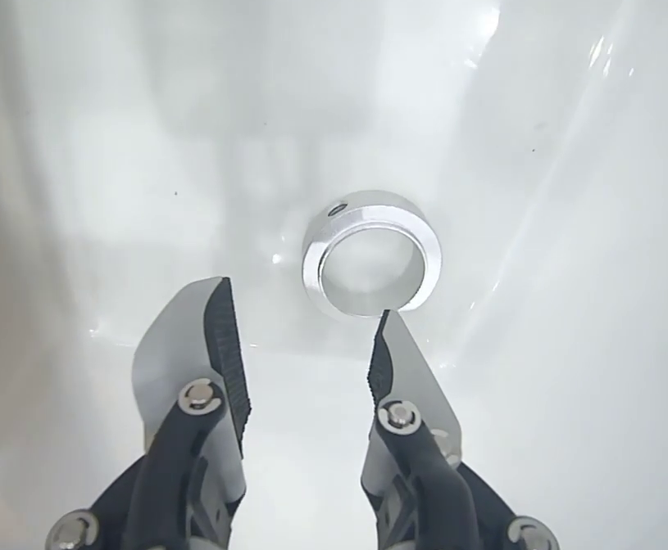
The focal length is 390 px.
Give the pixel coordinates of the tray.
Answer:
(35, 129)

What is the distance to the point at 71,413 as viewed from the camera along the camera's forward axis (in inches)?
5.54

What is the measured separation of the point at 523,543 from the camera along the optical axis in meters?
0.068

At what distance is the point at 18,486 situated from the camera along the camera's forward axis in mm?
105

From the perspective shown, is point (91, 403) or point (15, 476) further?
point (91, 403)

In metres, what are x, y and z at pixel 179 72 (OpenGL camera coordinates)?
(-0.046, 0.061, -0.119)

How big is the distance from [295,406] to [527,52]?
6.53 inches

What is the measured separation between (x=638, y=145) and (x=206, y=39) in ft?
0.476

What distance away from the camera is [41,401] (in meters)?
0.132

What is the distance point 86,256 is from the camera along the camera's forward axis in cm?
14.5

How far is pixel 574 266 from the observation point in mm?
163

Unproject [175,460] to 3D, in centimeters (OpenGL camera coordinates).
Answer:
(-3.1, -3.6, -7.0)

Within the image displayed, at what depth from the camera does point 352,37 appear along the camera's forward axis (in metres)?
0.120

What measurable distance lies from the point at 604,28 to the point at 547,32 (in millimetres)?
18

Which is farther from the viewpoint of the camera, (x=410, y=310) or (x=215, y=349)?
(x=410, y=310)

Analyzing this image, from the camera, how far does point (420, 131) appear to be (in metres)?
0.134

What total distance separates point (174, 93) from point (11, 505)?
13.6cm

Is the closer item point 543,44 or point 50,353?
point 543,44
